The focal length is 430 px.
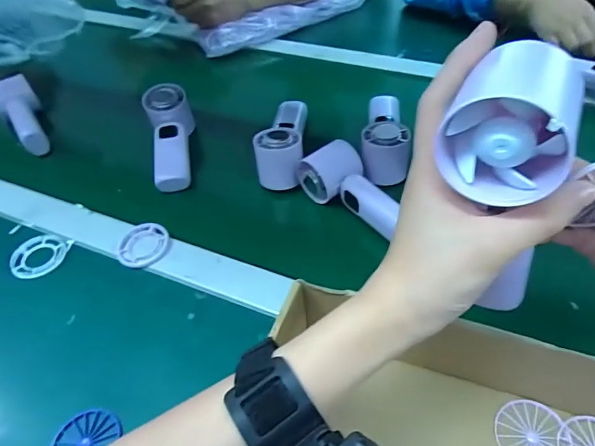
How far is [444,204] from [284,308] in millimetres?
143

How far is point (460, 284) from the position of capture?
0.20 meters

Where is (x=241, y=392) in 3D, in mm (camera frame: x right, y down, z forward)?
(-27, 82, 208)

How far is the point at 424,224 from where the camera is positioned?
8.28 inches

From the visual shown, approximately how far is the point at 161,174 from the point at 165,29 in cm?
43.9

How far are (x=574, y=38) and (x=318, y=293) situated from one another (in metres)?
0.57

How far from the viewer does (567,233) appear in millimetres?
226

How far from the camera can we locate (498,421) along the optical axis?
0.30 metres

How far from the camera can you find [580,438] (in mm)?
286

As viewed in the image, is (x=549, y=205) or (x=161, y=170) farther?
(x=161, y=170)

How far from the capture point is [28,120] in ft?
1.98

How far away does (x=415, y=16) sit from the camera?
83.3cm

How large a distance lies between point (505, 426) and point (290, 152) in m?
0.33

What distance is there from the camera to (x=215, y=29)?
2.456 ft

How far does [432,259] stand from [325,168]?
26.3 centimetres

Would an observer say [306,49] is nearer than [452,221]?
No

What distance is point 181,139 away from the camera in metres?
0.55

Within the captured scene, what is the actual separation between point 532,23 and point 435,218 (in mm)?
618

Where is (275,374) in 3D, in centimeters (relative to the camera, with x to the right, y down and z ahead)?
(-1.1, 7.4, 20.9)

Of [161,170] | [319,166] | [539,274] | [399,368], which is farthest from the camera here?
[161,170]

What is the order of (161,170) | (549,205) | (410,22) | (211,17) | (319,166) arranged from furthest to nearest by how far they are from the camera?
(410,22)
(211,17)
(161,170)
(319,166)
(549,205)

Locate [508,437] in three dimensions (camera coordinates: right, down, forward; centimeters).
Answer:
(15.1, 15.3, 29.5)

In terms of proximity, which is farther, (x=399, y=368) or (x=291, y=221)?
(x=291, y=221)
